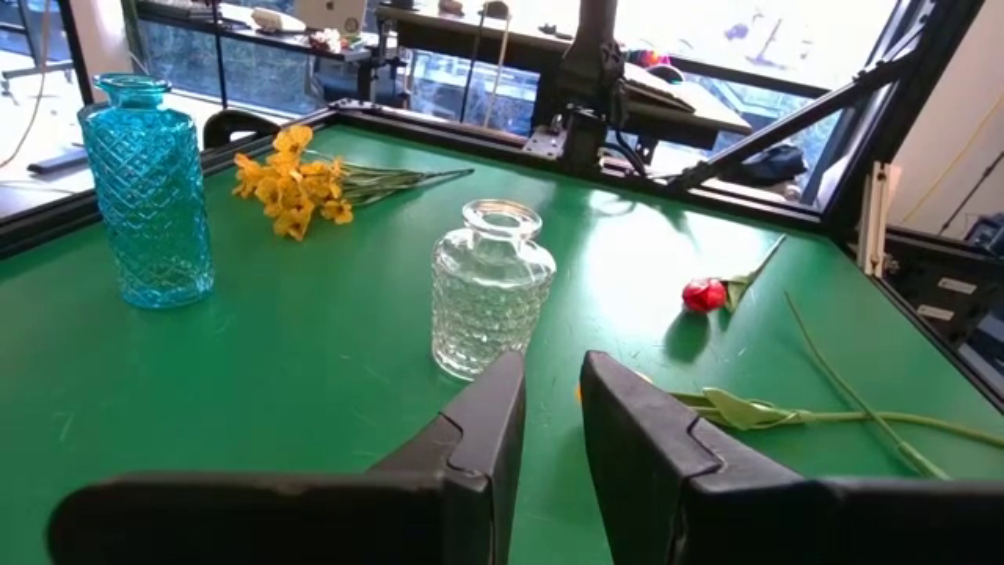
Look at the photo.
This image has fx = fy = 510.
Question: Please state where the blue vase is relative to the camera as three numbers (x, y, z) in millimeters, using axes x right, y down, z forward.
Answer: (-204, -81, 281)

